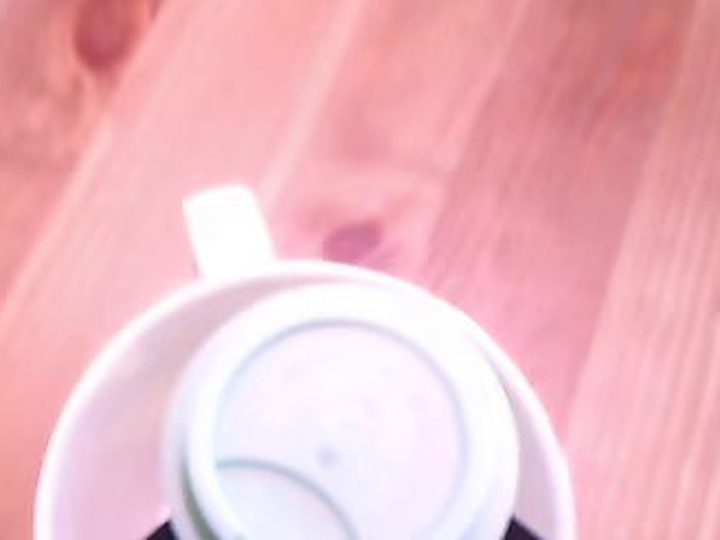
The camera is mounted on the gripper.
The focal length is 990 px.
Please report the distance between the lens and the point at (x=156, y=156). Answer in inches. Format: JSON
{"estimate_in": 10.2}
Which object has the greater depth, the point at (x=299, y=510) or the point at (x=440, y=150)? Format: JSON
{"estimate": "point at (x=440, y=150)"}
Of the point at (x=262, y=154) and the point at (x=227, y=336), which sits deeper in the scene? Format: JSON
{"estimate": "point at (x=262, y=154)"}
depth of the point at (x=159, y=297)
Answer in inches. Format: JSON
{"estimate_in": 9.6}
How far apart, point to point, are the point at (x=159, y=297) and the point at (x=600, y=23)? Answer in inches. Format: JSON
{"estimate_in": 5.8}
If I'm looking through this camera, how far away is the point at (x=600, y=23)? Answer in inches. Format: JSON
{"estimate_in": 11.3}
